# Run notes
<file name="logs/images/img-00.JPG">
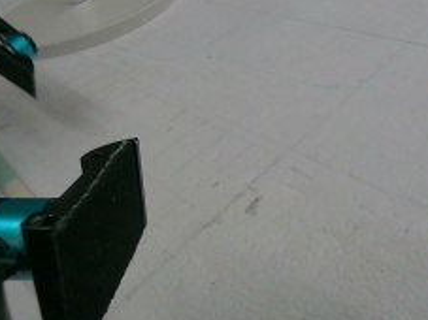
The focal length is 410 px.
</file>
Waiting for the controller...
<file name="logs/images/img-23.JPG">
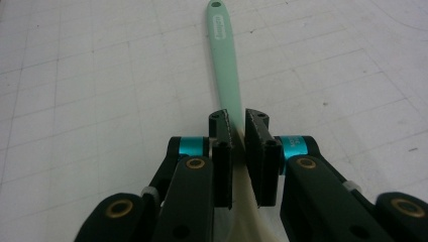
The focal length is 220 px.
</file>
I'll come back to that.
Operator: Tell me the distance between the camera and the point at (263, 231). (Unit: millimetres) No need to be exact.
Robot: 79 millimetres.
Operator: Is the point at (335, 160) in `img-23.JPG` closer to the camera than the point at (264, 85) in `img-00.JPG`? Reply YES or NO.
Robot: YES.
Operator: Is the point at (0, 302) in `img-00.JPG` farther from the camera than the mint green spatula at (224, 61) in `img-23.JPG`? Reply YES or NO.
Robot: NO.
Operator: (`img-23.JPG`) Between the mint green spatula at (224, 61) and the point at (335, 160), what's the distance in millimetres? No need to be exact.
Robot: 82 millimetres.
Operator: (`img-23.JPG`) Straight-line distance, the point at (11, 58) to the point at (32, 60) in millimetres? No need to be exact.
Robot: 16 millimetres.
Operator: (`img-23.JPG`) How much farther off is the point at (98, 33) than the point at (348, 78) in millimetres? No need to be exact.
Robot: 30 millimetres.
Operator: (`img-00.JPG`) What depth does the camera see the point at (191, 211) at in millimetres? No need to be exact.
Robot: 191 millimetres.
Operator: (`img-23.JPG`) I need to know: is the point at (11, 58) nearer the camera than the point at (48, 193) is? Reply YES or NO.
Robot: NO.
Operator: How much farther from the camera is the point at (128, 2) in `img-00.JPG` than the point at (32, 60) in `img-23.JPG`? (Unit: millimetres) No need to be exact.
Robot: 252 millimetres.
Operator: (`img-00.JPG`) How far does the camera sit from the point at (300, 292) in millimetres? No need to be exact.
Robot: 147 millimetres.
